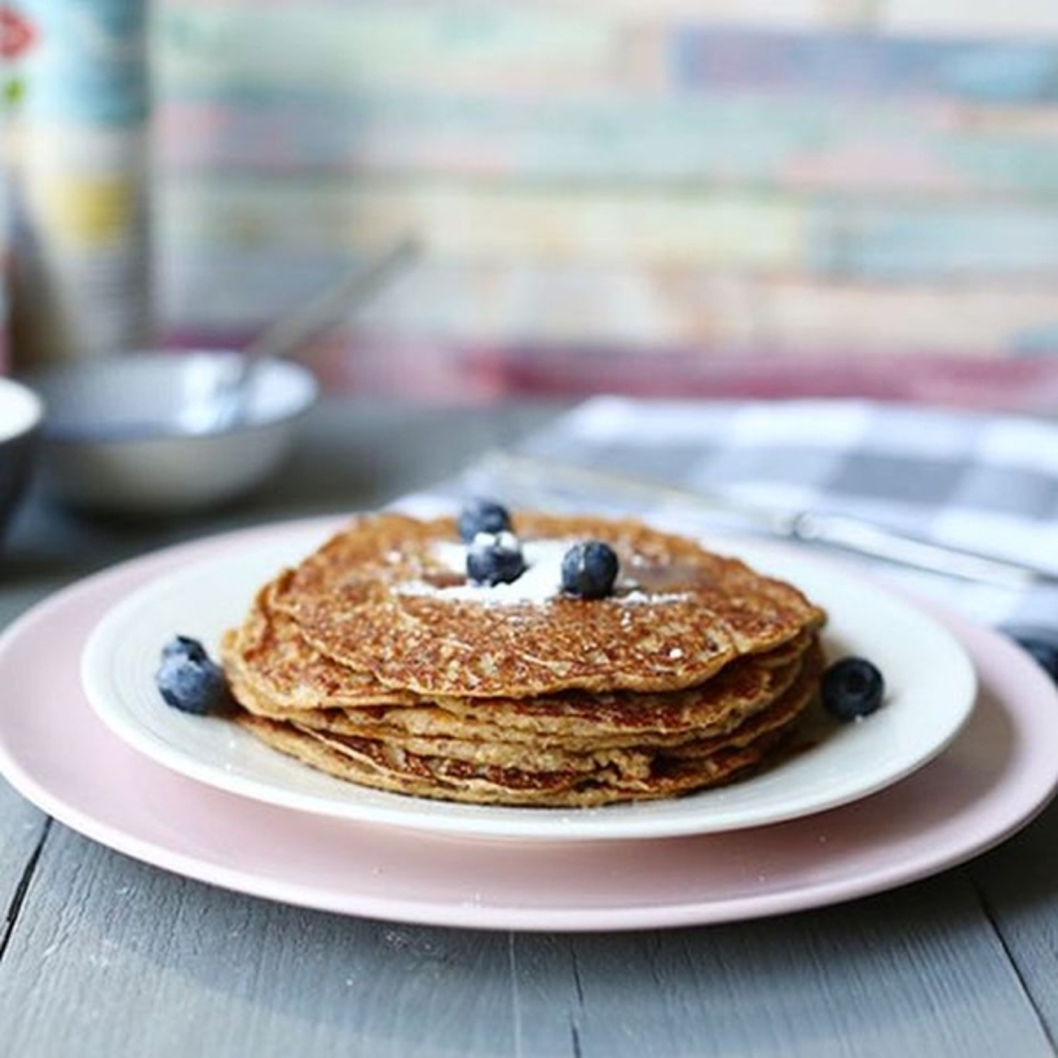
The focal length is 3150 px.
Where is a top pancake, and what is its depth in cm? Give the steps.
Location: (529, 619)
Edges: (275, 603), (820, 619)
Size in the image = √((820 − 275)² + (619 − 603)²) = 545 px
Real size ≈ 13.9 cm
Depth = focal length × real size / size in the image = 3150 × 13.9 / 545 = 80.3 cm
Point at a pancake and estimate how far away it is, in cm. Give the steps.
Location: (524, 667)
Edges: (223, 656), (815, 672)
Size in the image = √((815 − 223)² + (672 − 656)²) = 592 px
Real size ≈ 14.6 cm
Depth = focal length × real size / size in the image = 3150 × 14.6 / 592 = 77.7 cm
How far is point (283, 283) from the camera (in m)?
1.283
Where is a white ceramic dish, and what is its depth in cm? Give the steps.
Location: (753, 801)
Edges: (90, 695), (958, 723)
Size in the image = √((958 − 90)² + (723 − 695)²) = 868 px
Real size ≈ 21.8 cm
Depth = focal length × real size / size in the image = 3150 × 21.8 / 868 = 79.1 cm
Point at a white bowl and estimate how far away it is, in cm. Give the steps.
Location: (166, 429)
Edges: (43, 443), (314, 401)
Size in the image = √((314 − 43)² + (443 − 401)²) = 274 px
Real size ≈ 9.4 cm
Depth = focal length × real size / size in the image = 3150 × 9.4 / 274 = 108.1 cm
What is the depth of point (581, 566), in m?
0.809
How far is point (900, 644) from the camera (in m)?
0.850
